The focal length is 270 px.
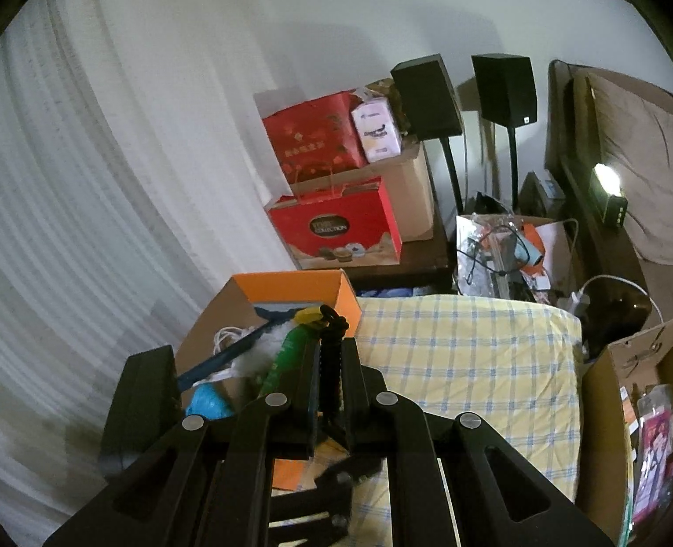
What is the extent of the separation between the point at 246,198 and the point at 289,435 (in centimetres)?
59.6

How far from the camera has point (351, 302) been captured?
0.397 metres

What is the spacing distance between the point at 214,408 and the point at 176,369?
9.7cm

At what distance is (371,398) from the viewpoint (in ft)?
0.257

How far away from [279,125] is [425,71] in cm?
40.6

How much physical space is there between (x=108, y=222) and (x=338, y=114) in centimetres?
56.9

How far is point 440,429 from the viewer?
0.065 meters

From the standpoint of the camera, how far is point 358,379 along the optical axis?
8.4 centimetres

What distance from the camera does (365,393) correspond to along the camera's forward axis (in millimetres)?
78

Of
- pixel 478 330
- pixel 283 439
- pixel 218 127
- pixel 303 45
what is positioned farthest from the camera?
pixel 303 45

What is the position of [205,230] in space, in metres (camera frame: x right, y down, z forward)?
(-0.258, -0.086, 0.486)

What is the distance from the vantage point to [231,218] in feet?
1.849

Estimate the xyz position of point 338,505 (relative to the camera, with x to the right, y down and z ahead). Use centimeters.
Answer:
(0.2, 11.7, 9.9)

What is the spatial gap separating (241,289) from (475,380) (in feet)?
1.409

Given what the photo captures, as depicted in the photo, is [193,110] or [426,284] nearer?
[193,110]

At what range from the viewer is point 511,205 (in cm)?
87.6

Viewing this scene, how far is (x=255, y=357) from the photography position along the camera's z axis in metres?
0.358

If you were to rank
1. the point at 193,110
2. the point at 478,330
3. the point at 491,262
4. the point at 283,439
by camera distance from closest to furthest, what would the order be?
the point at 283,439 → the point at 478,330 → the point at 193,110 → the point at 491,262

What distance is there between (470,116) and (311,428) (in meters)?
1.056

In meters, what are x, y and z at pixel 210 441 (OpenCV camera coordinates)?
(-0.035, 0.047, 0.060)

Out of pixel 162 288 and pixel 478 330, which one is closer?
pixel 478 330

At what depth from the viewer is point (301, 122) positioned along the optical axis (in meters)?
0.615

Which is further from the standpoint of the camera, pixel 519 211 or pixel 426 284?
pixel 519 211
